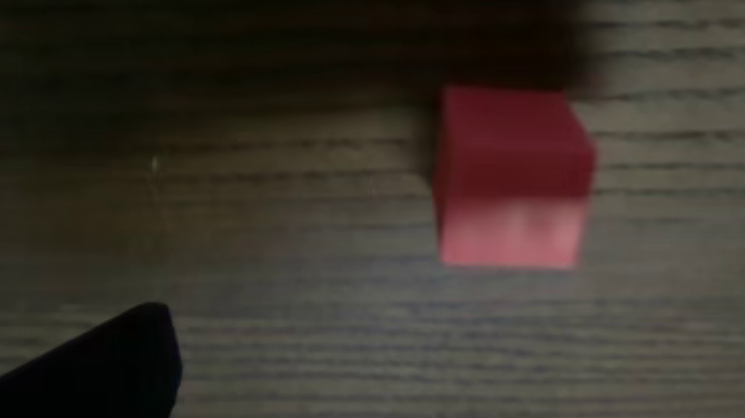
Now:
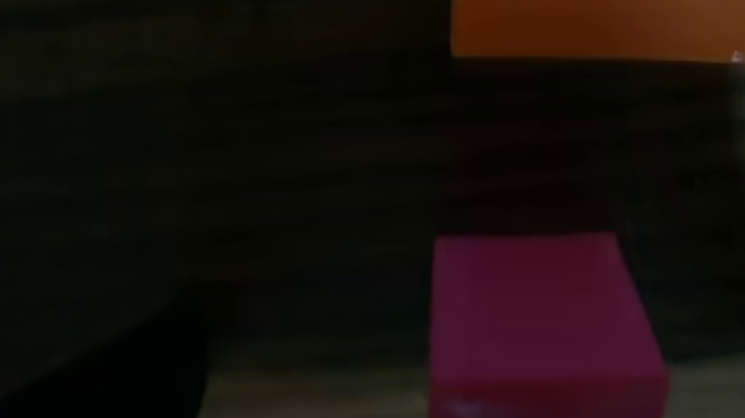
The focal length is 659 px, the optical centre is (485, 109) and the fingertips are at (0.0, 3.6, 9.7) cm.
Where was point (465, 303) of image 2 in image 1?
[470, 115]
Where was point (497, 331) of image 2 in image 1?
[491, 127]
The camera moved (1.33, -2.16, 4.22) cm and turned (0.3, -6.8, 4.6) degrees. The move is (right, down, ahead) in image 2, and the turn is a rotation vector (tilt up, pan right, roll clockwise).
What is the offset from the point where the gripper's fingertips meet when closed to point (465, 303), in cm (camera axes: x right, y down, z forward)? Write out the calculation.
In image 1: (470, 115)
Lens distortion: small
Corrected for the turn = (470, 115) rotated by (-0.3, 6.8, -4.6) degrees = (549, 117)
Shift in y = 117 - 303 = -186 px
Pixels from centre = 117 - 109 = 8 px
Depth = (focal length * move down - pixels from centre * move ahead) / shift = (659 * (-2.16) - 8 * 4.22) / (-186) = (-1423.44 - 33.76) / (-186) = -1457.2 / (-186) = 7.8 cm
Right of the camera = (x - centre x) * depth / focal length = (465 - 485) * 7.8 / 659 = -0.2 cm
Down from the camera = (y - centre y) * depth / focal length = (303 - 109) * 7.8 / 659 = 2.3 cm
From the fingertips = (right, down, depth) - fingertips = (-0.2, 2.3, 7.8) - (0.0, 3.6, 9.7) = (-0.2, -1.3, -1.9) cm
Would the fingertips close on that exact spot? no
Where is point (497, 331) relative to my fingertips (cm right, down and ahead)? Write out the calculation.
In image 1: (491, 127)
Lens distortion: small
Corrected for the turn = (491, 127) rotated by (-0.3, 6.8, -4.6) degrees = (571, 127)
Shift in y = 127 - 331 = -204 px
Pixels from centre = 127 - 109 = 18 px
Depth = (focal length * move down - pixels from centre * move ahead) / shift = (659 * (-2.16) - 18 * 4.22) / (-204) = (-1423.44 - 75.96) / (-204) = -1499.4 / (-204) = 7.4 cm
Right of the camera = (x - centre x) * depth / focal length = (497 - 485) * 7.4 / 659 = 0.1 cm
Down from the camera = (y - centre y) * depth / focal length = (331 - 109) * 7.4 / 659 = 2.5 cm
From the fingertips = (right, down, depth) - fingertips = (0.1, 2.5, 7.4) - (0.0, 3.6, 9.7) = (0.1, -1.1, -2.3) cm
Would the fingertips close on that exact spot? no
